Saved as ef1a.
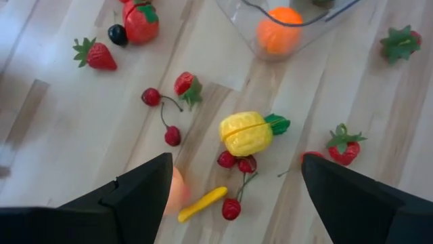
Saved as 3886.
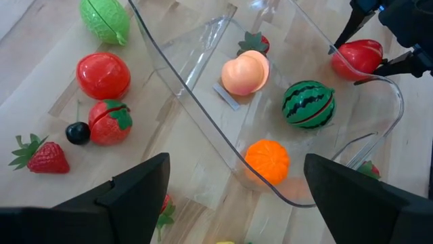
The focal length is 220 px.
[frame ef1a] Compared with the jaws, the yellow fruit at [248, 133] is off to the right.
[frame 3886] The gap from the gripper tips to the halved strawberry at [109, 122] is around 16.0 cm.
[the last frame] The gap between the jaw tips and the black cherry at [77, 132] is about 19.6 cm.
